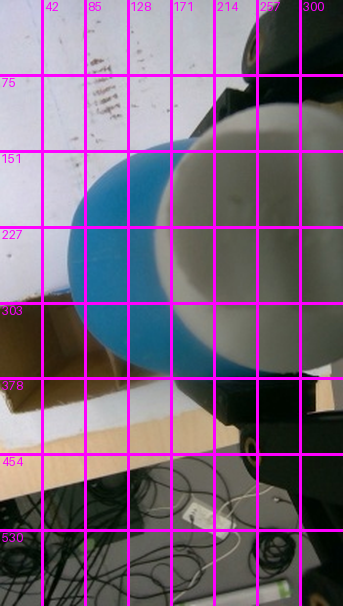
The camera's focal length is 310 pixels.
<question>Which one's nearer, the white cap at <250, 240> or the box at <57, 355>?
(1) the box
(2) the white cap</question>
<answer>2</answer>
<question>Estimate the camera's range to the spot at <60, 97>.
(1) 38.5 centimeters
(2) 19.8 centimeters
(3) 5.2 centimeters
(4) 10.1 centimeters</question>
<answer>1</answer>
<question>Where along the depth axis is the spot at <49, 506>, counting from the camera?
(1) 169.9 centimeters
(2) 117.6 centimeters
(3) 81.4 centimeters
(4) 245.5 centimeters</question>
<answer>2</answer>
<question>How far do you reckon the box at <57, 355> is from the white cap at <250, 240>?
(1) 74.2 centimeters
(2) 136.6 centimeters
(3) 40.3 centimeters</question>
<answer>3</answer>
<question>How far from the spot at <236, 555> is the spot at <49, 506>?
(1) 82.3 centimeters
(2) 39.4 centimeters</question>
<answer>1</answer>
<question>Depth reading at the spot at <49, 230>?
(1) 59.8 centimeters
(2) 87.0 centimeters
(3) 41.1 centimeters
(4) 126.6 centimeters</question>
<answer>3</answer>
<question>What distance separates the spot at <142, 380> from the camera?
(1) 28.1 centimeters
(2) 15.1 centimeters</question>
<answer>1</answer>
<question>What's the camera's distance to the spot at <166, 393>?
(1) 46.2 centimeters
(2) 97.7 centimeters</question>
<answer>1</answer>
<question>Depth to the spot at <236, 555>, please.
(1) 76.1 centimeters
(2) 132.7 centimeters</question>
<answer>2</answer>
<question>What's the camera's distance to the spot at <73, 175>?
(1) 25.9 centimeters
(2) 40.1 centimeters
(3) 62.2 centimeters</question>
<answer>2</answer>
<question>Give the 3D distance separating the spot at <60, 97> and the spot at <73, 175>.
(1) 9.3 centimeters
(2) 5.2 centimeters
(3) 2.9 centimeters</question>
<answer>1</answer>
